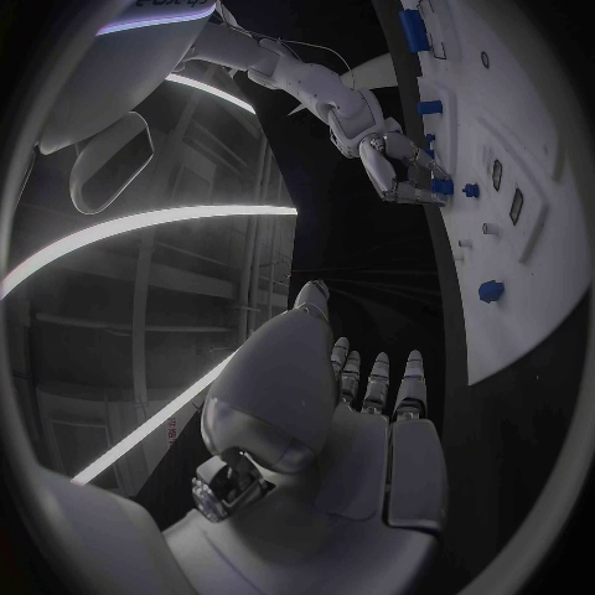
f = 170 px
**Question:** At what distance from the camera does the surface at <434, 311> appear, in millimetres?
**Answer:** 710 millimetres

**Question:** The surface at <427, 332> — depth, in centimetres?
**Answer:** 69.7 centimetres

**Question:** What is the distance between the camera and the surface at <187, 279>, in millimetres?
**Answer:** 1758 millimetres

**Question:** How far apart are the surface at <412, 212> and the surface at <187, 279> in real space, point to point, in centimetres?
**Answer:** 224.8 centimetres

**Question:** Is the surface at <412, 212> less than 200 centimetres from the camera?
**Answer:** yep

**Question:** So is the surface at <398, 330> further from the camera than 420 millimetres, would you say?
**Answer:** yep

